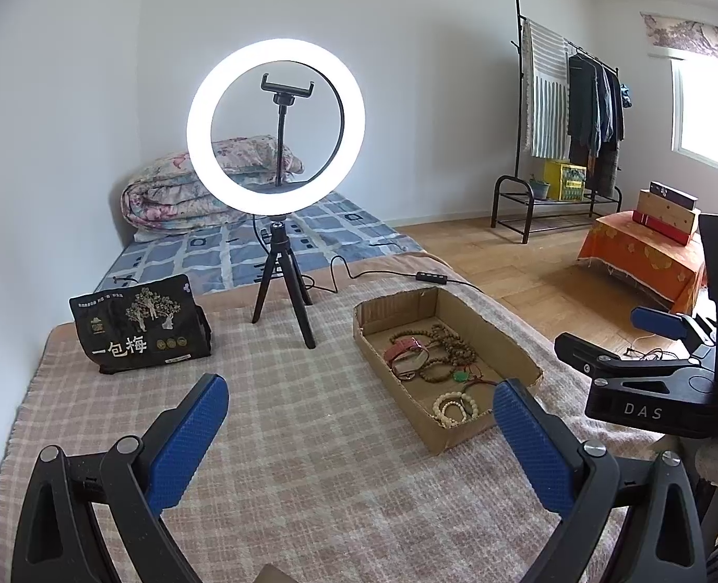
> How far apart, point to point, are the point at (352, 34) and the point at (456, 165)?
(A) 1.10 meters (B) 1.59 meters
(A) 1.10 meters
> Which is nearest the camera out of the point at (535, 124) and the point at (352, 34)?
(A) the point at (352, 34) (B) the point at (535, 124)
(A) the point at (352, 34)
> From the point at (369, 200), how far is the point at (535, 124)?
(A) 1.19 meters (B) 2.29 meters
(A) 1.19 meters
> Could you work out the distance between the point at (597, 97) and the point at (497, 174)?
(A) 3.54 meters (B) 1.55 meters (C) 2.34 meters (D) 1.02 meters
(D) 1.02 meters
> Quick one: the point at (597, 97) or the point at (224, 53), which is farther out from the camera?
(A) the point at (224, 53) (B) the point at (597, 97)
(B) the point at (597, 97)
> Looking at this photo, what's the depth of the point at (456, 165)?
(A) 1.99 meters (B) 3.15 meters (C) 4.98 meters
(A) 1.99 meters
> Is the point at (369, 200) less than 4.6 meters from the camera?
(A) No (B) Yes
(B) Yes
